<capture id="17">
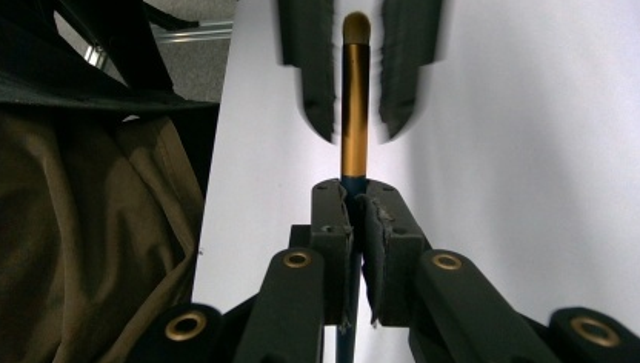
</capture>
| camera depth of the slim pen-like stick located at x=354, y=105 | 8.2 centimetres |
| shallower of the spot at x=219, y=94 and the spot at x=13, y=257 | the spot at x=13, y=257 |
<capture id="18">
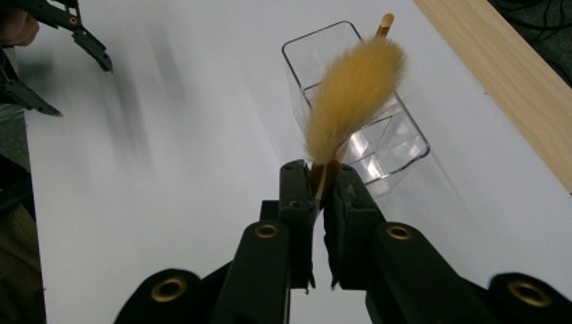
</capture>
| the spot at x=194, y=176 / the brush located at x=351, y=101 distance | 26.6 centimetres |
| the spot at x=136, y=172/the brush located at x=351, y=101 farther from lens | the spot at x=136, y=172 |
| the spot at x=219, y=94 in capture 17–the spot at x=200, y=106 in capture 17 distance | 65.5 centimetres |
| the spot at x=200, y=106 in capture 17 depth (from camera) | 42.2 centimetres |
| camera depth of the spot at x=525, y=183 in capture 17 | 17.8 centimetres |
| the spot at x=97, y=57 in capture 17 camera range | 107.5 centimetres |
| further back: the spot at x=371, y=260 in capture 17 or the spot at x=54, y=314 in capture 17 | the spot at x=54, y=314 in capture 17 |
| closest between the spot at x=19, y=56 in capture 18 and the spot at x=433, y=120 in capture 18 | the spot at x=433, y=120 in capture 18 |
